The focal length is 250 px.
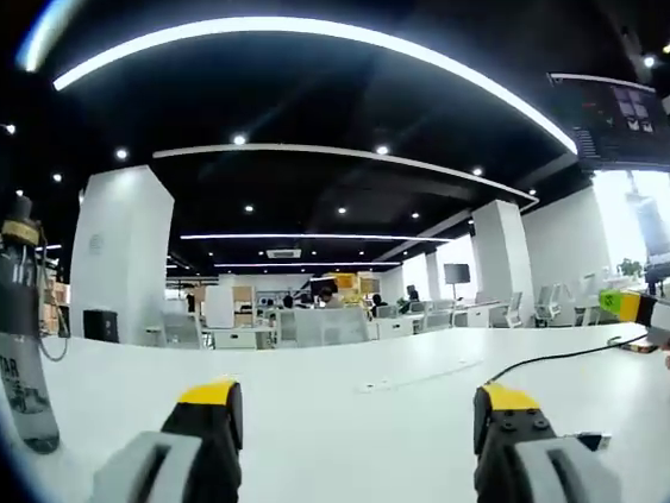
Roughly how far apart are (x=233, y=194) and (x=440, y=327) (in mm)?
3650

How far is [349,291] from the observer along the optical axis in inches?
109.36

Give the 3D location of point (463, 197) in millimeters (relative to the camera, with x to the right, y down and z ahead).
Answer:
(2366, -1029, 4158)

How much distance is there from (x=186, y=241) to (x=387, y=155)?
15.630 feet

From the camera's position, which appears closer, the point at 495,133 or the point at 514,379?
the point at 514,379

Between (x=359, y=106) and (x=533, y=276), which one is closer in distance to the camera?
(x=359, y=106)

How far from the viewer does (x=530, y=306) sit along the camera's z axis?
127.72 inches

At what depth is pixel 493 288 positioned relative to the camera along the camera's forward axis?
373.3 cm

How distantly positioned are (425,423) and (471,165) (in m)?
3.910

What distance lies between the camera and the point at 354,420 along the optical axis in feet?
0.916

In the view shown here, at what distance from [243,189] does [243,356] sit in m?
3.479

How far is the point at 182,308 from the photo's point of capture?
2053 millimetres

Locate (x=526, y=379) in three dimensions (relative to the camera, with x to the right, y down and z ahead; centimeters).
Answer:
(31.3, 20.9, 28.2)

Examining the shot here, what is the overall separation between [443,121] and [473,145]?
2.209 ft

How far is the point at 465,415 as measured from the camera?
0.765 ft

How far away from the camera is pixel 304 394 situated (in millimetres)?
399

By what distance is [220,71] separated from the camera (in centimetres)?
171.1

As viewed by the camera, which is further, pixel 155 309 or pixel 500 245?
pixel 500 245

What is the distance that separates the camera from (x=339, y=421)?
0.914ft

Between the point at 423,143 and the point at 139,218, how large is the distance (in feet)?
11.519

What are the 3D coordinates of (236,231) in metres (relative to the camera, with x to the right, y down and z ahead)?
(-2.155, -0.457, 5.167)

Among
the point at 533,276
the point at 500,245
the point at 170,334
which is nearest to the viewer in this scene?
the point at 170,334

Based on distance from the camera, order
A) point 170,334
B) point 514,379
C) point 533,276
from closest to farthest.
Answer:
1. point 514,379
2. point 170,334
3. point 533,276
